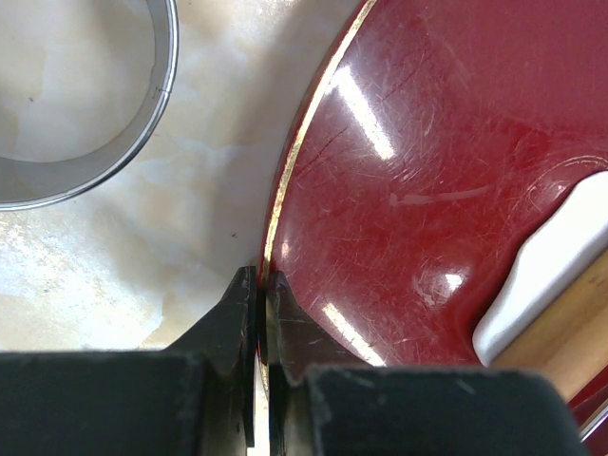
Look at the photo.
What distance is the rolling pin from the camera at in centimetres? Number only.

17.2

Could you work out how far sideways the hand needs to shift to line up with the rolling pin in centimetres?

right: 14.5

